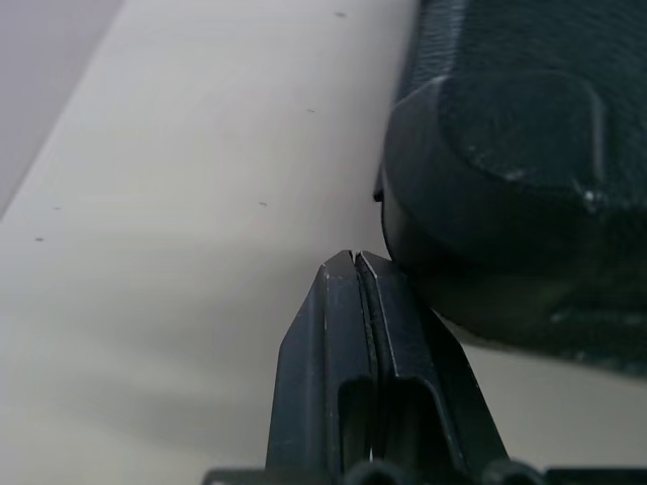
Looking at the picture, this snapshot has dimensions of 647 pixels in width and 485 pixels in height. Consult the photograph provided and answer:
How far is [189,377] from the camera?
109 millimetres

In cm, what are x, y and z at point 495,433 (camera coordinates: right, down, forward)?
(2.4, 2.7, 5.6)

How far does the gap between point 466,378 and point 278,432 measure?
0.03m

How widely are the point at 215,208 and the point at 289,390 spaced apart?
0.08 meters

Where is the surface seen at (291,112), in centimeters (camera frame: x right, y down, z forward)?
(-1.1, -4.6, 13.8)

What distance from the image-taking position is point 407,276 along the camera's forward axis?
7.9 centimetres

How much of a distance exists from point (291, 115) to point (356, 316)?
9.2 cm

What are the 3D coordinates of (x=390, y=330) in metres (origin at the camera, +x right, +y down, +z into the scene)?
(0.011, 0.014, 0.066)

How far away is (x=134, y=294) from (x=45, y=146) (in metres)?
0.10

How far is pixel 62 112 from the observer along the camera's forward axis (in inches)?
7.16

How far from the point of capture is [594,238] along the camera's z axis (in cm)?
7.6

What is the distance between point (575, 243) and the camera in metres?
0.07

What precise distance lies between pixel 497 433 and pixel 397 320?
0.071 feet

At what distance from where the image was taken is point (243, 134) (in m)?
0.14

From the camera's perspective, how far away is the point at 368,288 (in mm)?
74

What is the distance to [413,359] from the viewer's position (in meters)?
0.06

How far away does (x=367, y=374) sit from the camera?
60mm
